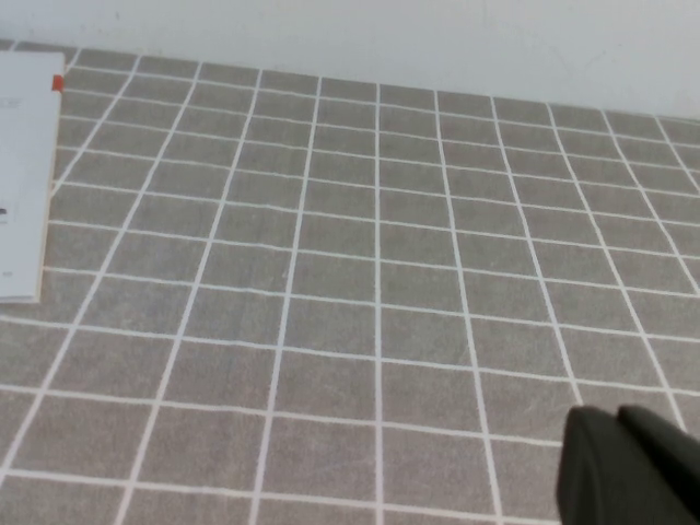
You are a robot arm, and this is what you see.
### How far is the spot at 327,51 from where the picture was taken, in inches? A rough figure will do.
21 in, roughly.

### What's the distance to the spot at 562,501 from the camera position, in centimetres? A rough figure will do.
It's about 12 cm away.

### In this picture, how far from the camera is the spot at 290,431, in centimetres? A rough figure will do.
Roughly 28 cm.

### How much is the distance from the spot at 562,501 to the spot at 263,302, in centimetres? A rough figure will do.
It's about 24 cm.

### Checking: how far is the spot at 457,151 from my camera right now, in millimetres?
Around 489 mm.

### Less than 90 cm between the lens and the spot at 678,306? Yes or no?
Yes.

